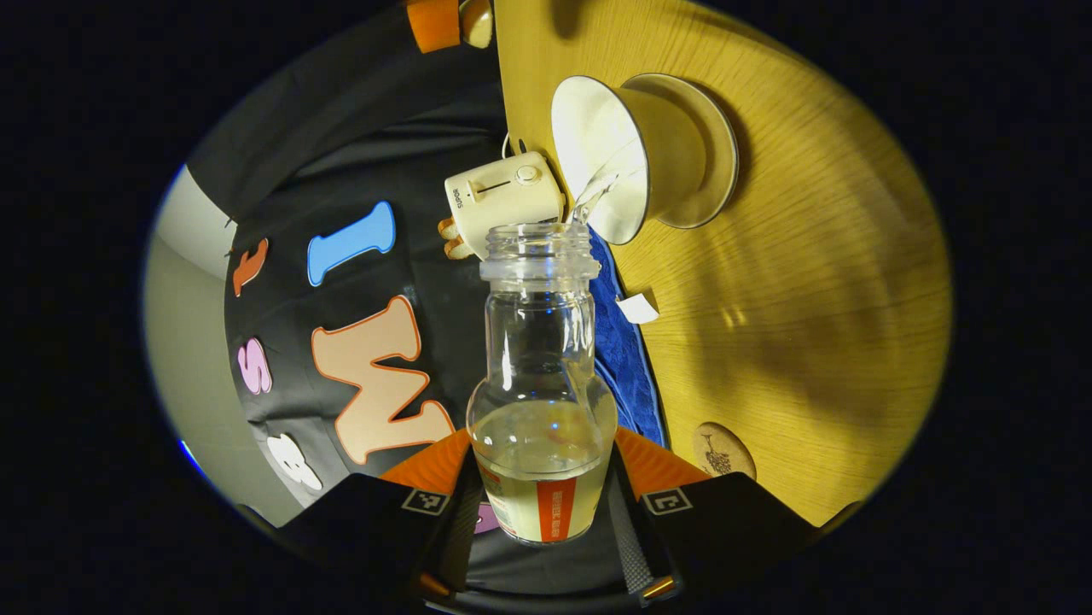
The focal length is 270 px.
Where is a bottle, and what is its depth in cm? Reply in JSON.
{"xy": [540, 411], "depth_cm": 8.9}
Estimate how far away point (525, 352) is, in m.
0.09
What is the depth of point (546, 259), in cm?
8.5
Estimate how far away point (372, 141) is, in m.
0.38
